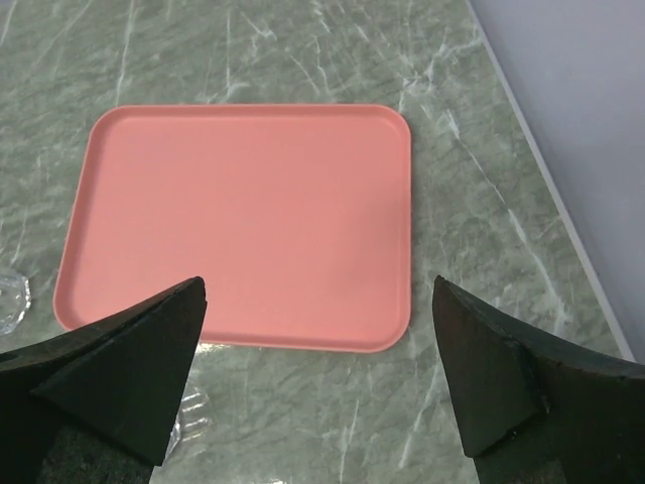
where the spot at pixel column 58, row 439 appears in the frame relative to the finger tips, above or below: below
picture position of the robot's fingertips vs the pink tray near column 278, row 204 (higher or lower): lower
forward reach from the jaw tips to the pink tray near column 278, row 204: 0.173 m
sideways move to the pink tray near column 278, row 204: 0.043 m to the left
